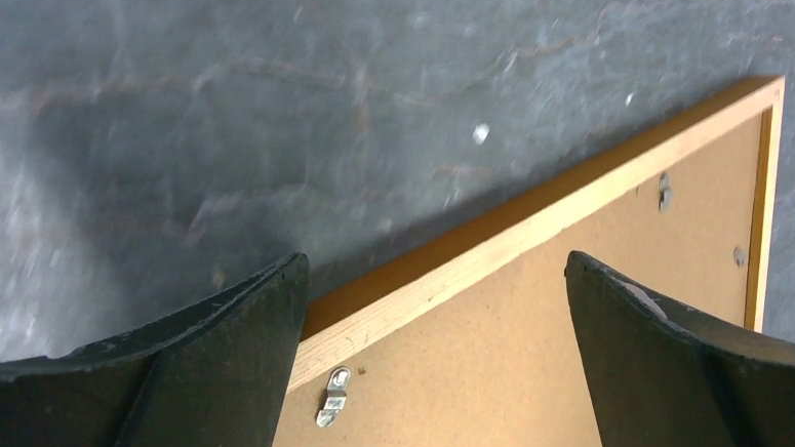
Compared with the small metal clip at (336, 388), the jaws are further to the right in the image.
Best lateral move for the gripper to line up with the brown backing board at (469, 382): right.
